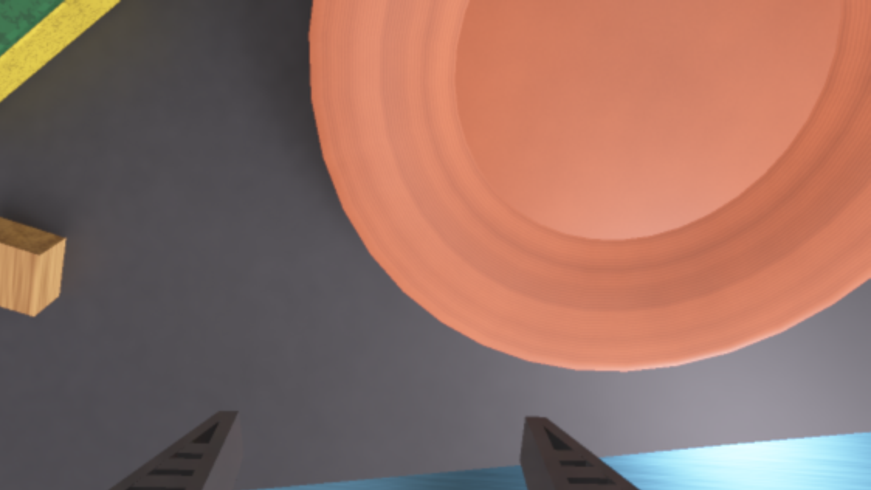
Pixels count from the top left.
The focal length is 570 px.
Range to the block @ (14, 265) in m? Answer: approximately 0.194 meters
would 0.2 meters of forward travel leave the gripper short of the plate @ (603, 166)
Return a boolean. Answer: false
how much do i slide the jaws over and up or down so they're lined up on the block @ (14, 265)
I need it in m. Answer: 0.126 meters left and 0.016 meters up
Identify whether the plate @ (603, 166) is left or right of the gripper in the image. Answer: right
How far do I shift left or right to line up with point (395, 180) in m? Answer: 0.003 meters right
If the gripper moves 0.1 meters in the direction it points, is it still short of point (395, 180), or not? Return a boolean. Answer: false
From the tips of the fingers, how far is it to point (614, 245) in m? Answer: approximately 0.111 meters
